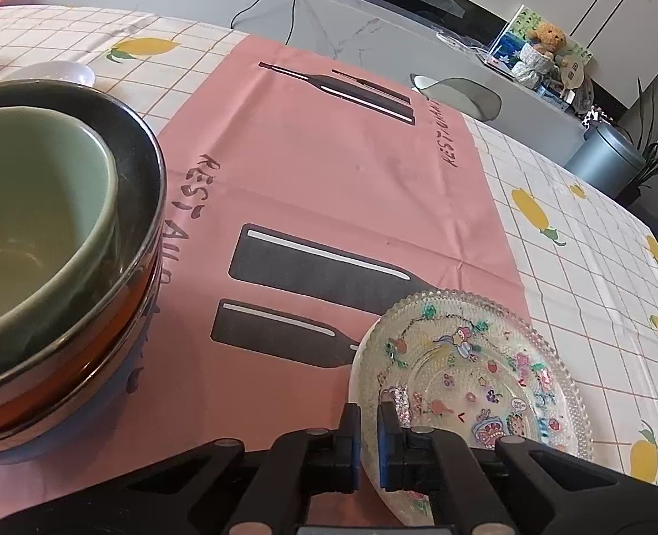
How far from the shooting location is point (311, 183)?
0.932 feet

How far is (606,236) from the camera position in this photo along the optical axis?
1.475 ft

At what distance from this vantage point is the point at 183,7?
1.20 meters

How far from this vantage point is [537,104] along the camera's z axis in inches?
53.38

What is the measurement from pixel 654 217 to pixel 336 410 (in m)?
2.60

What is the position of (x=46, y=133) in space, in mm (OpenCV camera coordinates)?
(-93, -46, 107)

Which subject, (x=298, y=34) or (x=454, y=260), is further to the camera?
(x=298, y=34)

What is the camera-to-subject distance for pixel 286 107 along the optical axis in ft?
1.13

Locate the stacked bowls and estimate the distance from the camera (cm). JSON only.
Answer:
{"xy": [33, 255], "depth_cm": 12.0}

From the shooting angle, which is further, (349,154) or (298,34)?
(298,34)

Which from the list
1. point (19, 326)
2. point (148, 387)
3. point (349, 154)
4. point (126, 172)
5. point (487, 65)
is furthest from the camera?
point (487, 65)

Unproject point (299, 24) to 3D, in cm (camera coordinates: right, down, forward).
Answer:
(-12.1, -83.8, 125.0)

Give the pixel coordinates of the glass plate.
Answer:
(474, 374)

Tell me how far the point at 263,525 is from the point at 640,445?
31.7 centimetres

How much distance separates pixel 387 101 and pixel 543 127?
1.31 metres

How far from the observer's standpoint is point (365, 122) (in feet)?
1.23

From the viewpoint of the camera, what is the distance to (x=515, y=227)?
1.166 feet

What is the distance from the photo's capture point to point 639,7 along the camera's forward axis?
112.0 cm

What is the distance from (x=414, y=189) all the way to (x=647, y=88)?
75.45 inches
